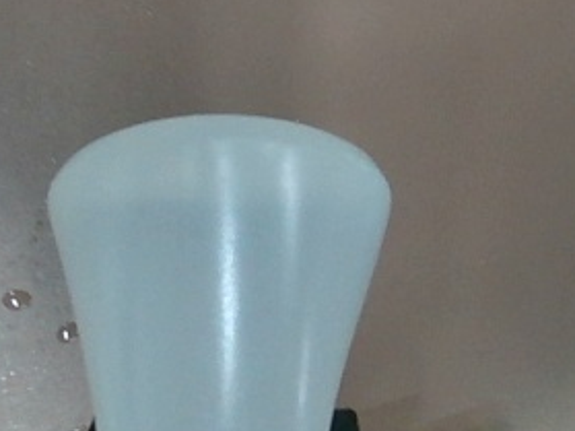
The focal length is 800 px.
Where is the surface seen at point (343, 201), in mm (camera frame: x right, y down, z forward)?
(10, -3, 148)

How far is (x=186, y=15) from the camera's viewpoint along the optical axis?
30.9 cm

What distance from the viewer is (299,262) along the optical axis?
141 millimetres

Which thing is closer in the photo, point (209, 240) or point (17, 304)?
point (209, 240)

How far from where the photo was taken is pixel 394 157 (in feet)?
1.272

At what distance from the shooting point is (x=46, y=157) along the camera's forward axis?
31.6cm

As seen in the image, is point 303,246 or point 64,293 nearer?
point 303,246

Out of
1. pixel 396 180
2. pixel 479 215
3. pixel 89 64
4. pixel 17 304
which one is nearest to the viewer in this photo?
pixel 89 64

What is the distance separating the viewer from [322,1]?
12.94 inches

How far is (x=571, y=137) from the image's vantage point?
16.94 inches

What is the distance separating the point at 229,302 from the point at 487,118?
0.292 metres

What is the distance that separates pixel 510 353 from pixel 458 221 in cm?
12.4

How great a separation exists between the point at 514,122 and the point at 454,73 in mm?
53

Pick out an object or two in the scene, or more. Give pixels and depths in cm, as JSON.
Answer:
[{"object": "sauce", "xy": [221, 339], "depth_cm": 13.5}]

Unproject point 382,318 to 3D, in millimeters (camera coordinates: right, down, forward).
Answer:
(52, 56, 443)

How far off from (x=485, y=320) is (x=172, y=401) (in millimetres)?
373

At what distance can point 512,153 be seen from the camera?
16.49 inches

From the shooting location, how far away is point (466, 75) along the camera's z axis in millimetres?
380
